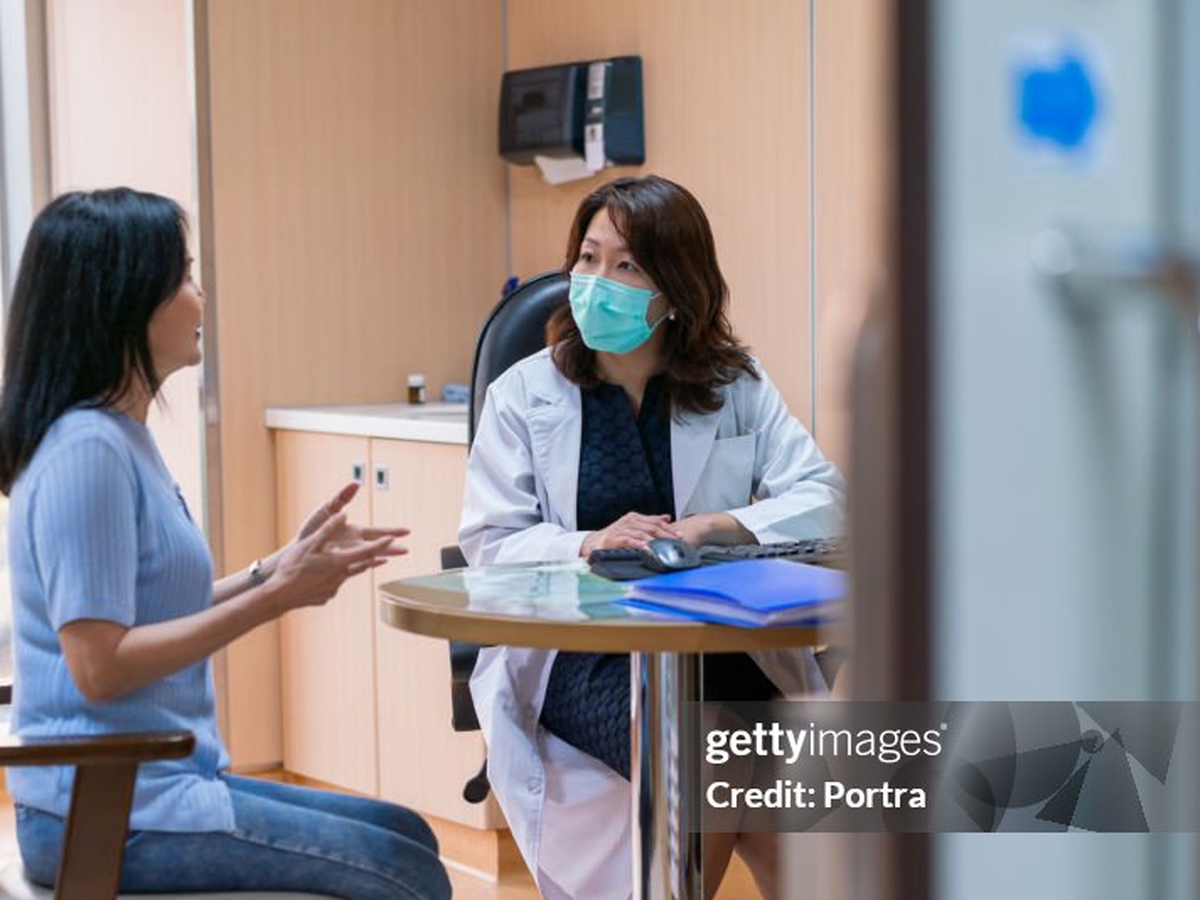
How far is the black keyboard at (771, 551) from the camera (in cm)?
216.7
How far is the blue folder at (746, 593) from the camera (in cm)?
189.9
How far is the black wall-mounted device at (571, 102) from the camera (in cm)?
405.9
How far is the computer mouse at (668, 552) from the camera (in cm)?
211.5
